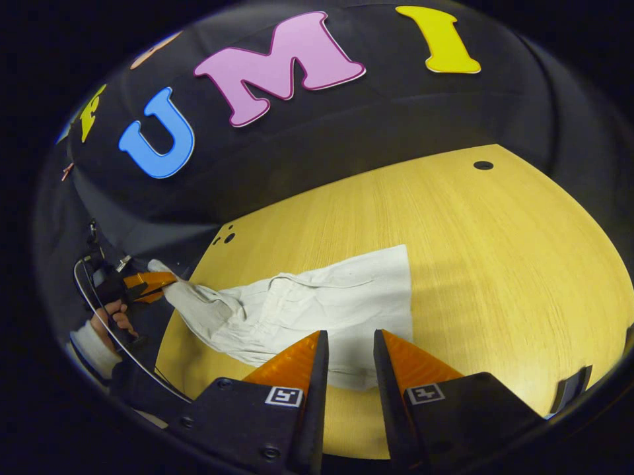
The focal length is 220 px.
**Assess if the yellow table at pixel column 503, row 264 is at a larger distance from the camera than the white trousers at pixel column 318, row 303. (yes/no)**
no

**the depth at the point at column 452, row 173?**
419 millimetres

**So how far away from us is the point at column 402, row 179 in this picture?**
501 millimetres

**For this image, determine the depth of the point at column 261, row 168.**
590 millimetres

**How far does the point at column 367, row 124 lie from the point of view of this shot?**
456 millimetres

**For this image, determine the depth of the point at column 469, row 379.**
55 millimetres

